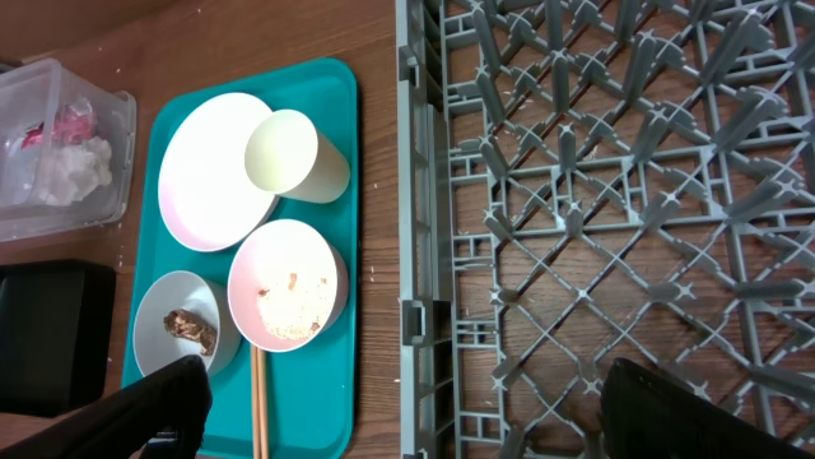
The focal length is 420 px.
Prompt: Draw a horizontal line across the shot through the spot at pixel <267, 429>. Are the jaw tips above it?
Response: Yes.

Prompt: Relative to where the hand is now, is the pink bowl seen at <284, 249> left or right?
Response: Left for the pink bowl seen at <284, 249>.

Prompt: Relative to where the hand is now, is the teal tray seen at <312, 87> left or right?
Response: Left for the teal tray seen at <312, 87>.

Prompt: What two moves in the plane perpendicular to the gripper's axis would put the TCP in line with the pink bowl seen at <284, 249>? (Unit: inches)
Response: It's 4.7 in left and 4.6 in down.

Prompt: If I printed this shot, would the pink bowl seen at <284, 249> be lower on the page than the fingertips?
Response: No.

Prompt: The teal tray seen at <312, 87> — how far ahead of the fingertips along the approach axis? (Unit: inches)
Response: It's 16.3 in.

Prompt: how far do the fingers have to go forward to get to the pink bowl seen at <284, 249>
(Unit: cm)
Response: Around 28.7 cm to go.

